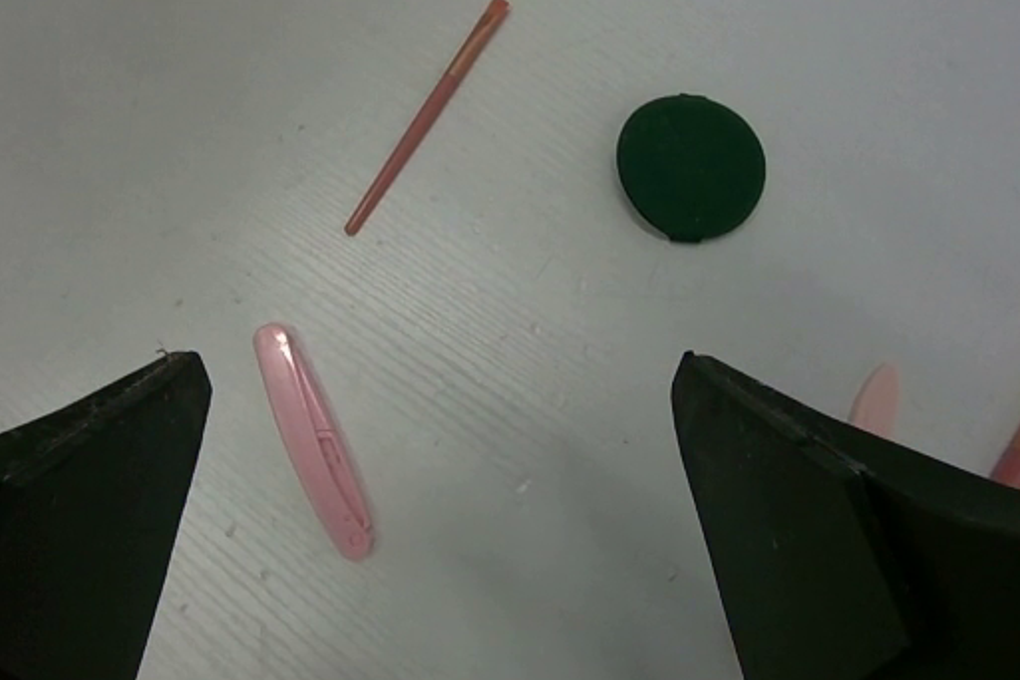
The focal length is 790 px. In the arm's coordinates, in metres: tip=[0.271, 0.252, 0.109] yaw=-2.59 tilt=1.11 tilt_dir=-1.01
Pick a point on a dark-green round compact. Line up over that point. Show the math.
Dark-green round compact: at (692, 166)
Going straight down, the gripper lands at: (443, 409)
Error right in the image ≈ 0.085 m
Error up in the image ≈ 0.081 m
Image right, in the arm's axes = (cos(yaw), sin(yaw)) = (cos(-2.59), sin(-2.59)) = (-0.852, -0.524)
Image up, in the arm's axes = (-sin(yaw), cos(yaw)) = (0.524, -0.852)
Move = error right × image right + error up × image up = 0.085 × (-0.852, -0.524) + 0.081 × (0.524, -0.852) = (-0.030, -0.114) m
New position = tip + move = (0.271, 0.252) + (-0.030, -0.114) = (0.241, 0.138) m
Distance to move = √((-0.030)² + (-0.114)²) = 0.118 m
Lined up before moving (within 0.02 m)? 0.118 ≥ 0.02, so no
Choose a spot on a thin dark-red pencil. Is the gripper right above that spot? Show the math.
Thin dark-red pencil: at (426, 116)
Going straight down, the gripper lands at: (443, 409)
Error right in the image ≈ -0.005 m
Error up in the image ≈ 0.102 m
Image right, in the arm's axes = (cos(yaw), sin(yaw)) = (cos(-2.59), sin(-2.59)) = (-0.852, -0.524)
Image up, in the arm's axes = (-sin(yaw), cos(yaw)) = (0.524, -0.852)
Move = error right × image right + error up × image up = -0.005 × (-0.852, -0.524) + 0.102 × (0.524, -0.852) = (0.058, -0.084) m
New position = tip + move = (0.271, 0.252) + (0.058, -0.084) = (0.329, 0.168) m
Distance to move = √(0.058² + (-0.084)²) = 0.102 m
Lined up (within 0.02 m)? 0.102 ≥ 0.02, so no
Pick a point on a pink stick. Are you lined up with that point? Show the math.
Pink stick: at (313, 438)
Going straight down, the gripper lands at: (443, 409)
Error right in the image ≈ -0.042 m
Error up in the image ≈ -0.008 m
Image right, in the arm's axes = (cos(yaw), sin(yaw)) = (cos(-2.59), sin(-2.59)) = (-0.852, -0.524)
Image up, in the arm's axes = (-sin(yaw), cos(yaw)) = (0.524, -0.852)
Move = error right × image right + error up × image up = -0.042 × (-0.852, -0.524) + (-0.008) × (0.524, -0.852) = (0.032, 0.029) m
New position = tip + move = (0.271, 0.252) + (0.032, 0.029) = (0.303, 0.281) m
Distance to move = √(0.032² + 0.029²) = 0.043 m
Lined up (within 0.02 m)? 0.043 ≥ 0.02, so no
